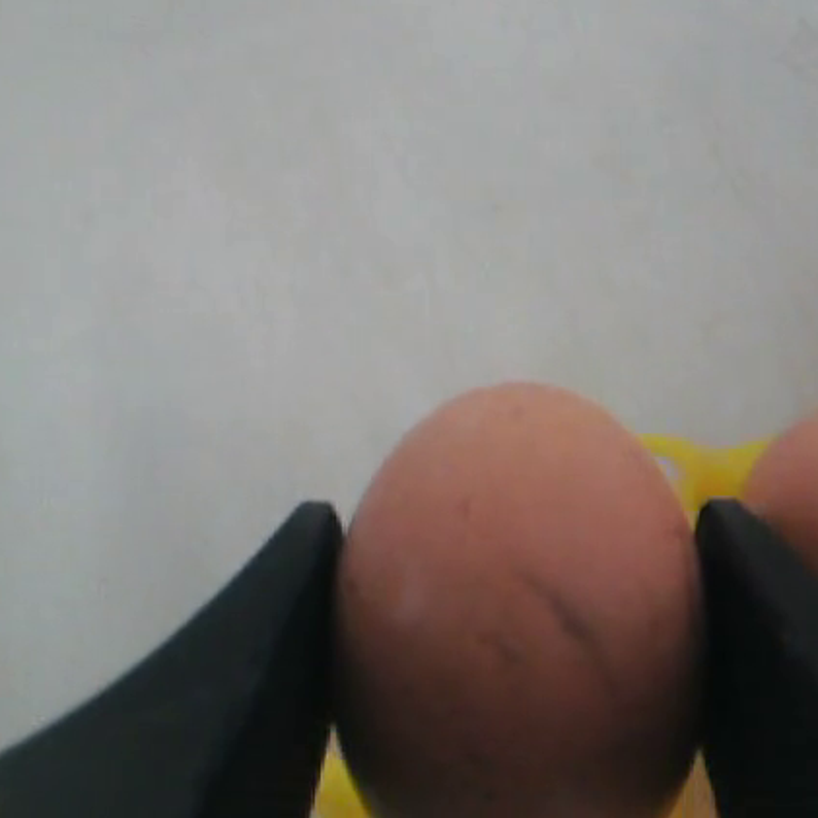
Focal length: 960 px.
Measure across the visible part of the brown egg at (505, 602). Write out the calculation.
Physical size ≈ 3.6 cm
Edges: (337, 602), (700, 602)
Size in pixels = 700 - 337 = 363 px
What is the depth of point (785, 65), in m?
0.244
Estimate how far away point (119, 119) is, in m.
0.305
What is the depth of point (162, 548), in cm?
21.5
